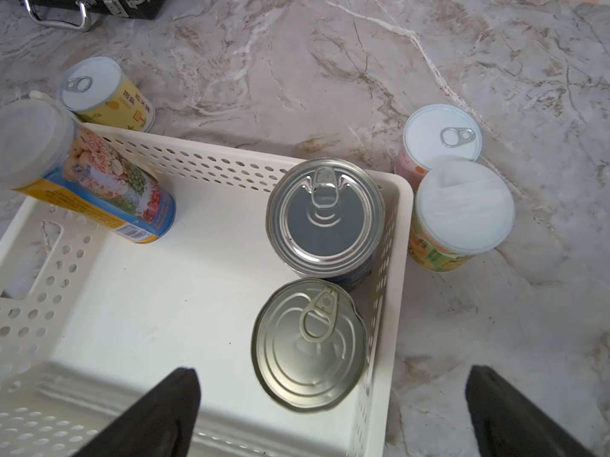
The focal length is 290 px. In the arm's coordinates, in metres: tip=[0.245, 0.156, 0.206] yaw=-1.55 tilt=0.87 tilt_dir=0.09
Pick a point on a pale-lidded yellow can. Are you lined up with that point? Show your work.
Pale-lidded yellow can: at (78, 172)
Where the gripper would land, going straight down: (347, 367)
Offset right in the image ≈ -0.202 m
Offset up in the image ≈ 0.123 m
Image right, in the arm's axes = (cos(yaw), sin(yaw)) = (cos(-1.55), sin(-1.55)) = (0.021, -1.000)
Image up, in the arm's axes = (-sin(yaw), cos(yaw)) = (1.000, 0.021)
Move = offset right × image right + offset up × image up = -0.202 × (0.021, -1.000) + 0.123 × (1.000, 0.021) = (0.119, 0.205) m
Target = tip + move = (0.245, 0.156) + (0.119, 0.205) = (0.364, 0.361) m
Length of the move = √(0.119² + 0.205²) = 0.237 m
Lined up (within 0.02 m)? 0.237 ≥ 0.02, so no
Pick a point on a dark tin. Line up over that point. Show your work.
Dark tin: at (307, 345)
Where the gripper would land, going straight down: (347, 367)
Offset right in the image ≈ -0.025 m
Offset up in the image ≈ 0.012 m
Image right, in the arm's axes = (cos(yaw), sin(yaw)) = (cos(-1.55), sin(-1.55)) = (0.021, -1.000)
Image up, in the arm's axes = (-sin(yaw), cos(yaw)) = (1.000, 0.021)
Move = offset right × image right + offset up × image up = -0.025 × (0.021, -1.000) + 0.012 × (1.000, 0.021) = (0.011, 0.025) m
Target = tip + move = (0.245, 0.156) + (0.011, 0.025) = (0.256, 0.181) m
Length of the move = √(0.011² + 0.025²) = 0.027 m
Lined up before the move (within 0.02 m)? 0.027 ≥ 0.02, so no
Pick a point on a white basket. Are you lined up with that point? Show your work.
White basket: at (392, 274)
Where the gripper would land, going straight down: (347, 367)
Offset right in the image ≈ 0.033 m
Offset up in the image ≈ 0.058 m
Image right, in the arm's axes = (cos(yaw), sin(yaw)) = (cos(-1.55), sin(-1.55)) = (0.021, -1.000)
Image up, in the arm's axes = (-sin(yaw), cos(yaw)) = (1.000, 0.021)
Move = offset right × image right + offset up × image up = 0.033 × (0.021, -1.000) + 0.058 × (1.000, 0.021) = (0.059, -0.032) m
Target = tip + move = (0.245, 0.156) + (0.059, -0.032) = (0.304, 0.124) m
Length of the move = √(0.059² + (-0.032)²) = 0.067 m
Lined up (within 0.02 m)? 0.067 ≥ 0.02, so no
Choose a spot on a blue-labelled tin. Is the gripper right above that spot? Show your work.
Blue-labelled tin: at (324, 213)
Where the gripper would land, going straight down: (347, 367)
Offset right in the image ≈ -0.015 m
Offset up in the image ≈ 0.094 m
Image right, in the arm's axes = (cos(yaw), sin(yaw)) = (cos(-1.55), sin(-1.55)) = (0.021, -1.000)
Image up, in the arm's axes = (-sin(yaw), cos(yaw)) = (1.000, 0.021)
Move = offset right × image right + offset up × image up = -0.015 × (0.021, -1.000) + 0.094 × (1.000, 0.021) = (0.094, 0.017) m
Target = tip + move = (0.245, 0.156) + (0.094, 0.017) = (0.339, 0.173) m
Length of the move = √(0.094² + 0.017²) = 0.096 m
Lined up (within 0.02 m)? 0.096 ≥ 0.02, so no
